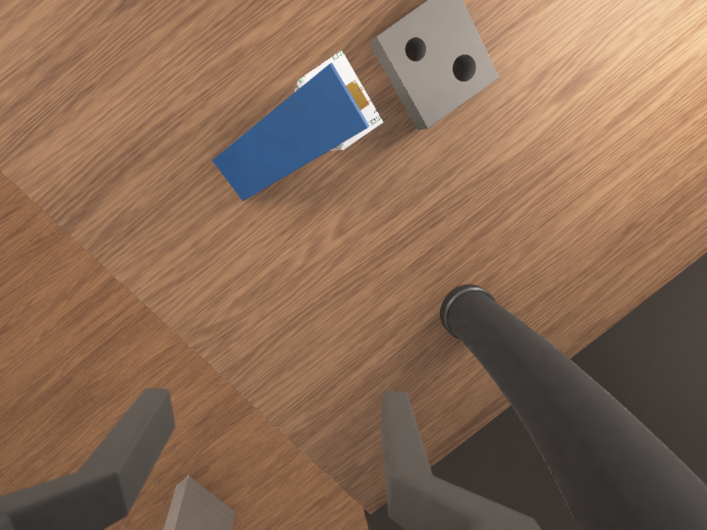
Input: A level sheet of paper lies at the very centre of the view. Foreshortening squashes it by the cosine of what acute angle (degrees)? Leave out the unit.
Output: 19
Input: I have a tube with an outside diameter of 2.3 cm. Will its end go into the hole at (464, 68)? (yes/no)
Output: Yes
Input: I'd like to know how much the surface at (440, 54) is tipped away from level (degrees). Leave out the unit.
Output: 0
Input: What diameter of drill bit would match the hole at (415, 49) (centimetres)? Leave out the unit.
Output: 2.7
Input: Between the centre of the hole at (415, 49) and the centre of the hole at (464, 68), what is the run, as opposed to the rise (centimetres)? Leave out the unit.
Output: 6.9
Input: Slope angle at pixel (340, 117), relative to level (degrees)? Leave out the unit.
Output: 49
